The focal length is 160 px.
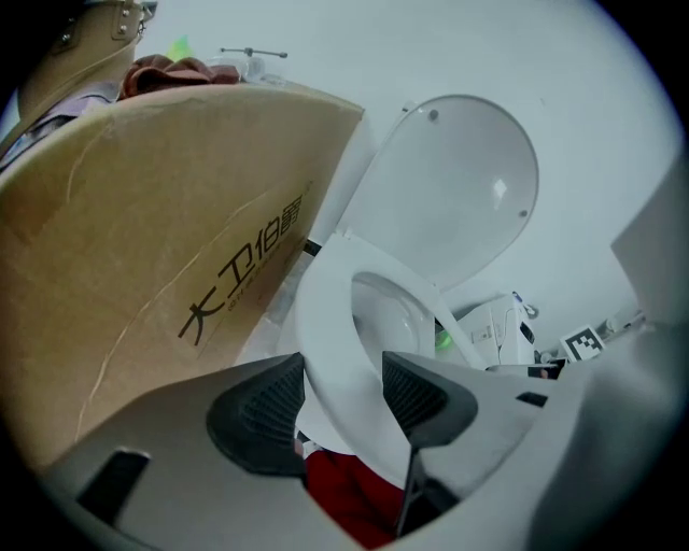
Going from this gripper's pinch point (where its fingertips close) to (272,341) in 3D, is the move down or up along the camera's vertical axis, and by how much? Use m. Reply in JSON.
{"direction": "down", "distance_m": 0.194}

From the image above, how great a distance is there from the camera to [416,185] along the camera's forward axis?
0.892ft

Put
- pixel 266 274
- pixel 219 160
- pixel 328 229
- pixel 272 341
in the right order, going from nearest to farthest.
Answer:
pixel 219 160 → pixel 266 274 → pixel 272 341 → pixel 328 229

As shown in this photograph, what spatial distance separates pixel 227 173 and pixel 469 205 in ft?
1.281

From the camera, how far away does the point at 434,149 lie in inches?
8.62

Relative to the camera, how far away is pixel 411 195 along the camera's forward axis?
28.7 cm

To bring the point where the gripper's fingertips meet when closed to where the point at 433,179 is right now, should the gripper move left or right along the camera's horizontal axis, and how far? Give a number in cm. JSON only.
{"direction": "right", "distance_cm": 15.9}

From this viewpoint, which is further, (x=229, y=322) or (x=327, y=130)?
(x=229, y=322)

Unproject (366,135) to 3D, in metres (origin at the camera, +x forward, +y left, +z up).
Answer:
(0.395, -0.068, 0.419)

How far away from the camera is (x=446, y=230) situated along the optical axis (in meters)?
0.316

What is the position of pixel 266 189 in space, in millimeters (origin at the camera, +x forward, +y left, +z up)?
(192, 103, 115)

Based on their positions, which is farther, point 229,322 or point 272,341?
point 272,341

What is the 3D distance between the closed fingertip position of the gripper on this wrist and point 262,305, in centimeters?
46.6

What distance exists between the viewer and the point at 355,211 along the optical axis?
335 mm

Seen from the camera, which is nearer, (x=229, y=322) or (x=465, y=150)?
(x=465, y=150)

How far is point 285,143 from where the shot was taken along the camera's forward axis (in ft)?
0.539

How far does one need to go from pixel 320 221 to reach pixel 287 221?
35.0cm

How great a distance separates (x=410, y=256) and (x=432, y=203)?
13.8cm

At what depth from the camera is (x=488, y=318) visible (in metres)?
0.616

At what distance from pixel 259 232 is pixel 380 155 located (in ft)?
0.810

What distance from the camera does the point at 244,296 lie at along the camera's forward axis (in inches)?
12.07

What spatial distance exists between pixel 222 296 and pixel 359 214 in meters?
0.300

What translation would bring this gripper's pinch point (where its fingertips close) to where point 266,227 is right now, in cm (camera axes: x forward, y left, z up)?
(14.6, 13.9, 13.4)

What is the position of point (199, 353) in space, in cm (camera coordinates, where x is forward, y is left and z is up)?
(19.5, 23.0, -12.6)

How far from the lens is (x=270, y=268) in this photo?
0.391 metres

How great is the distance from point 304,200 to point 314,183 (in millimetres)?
53

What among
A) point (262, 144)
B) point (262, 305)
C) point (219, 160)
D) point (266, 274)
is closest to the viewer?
point (219, 160)
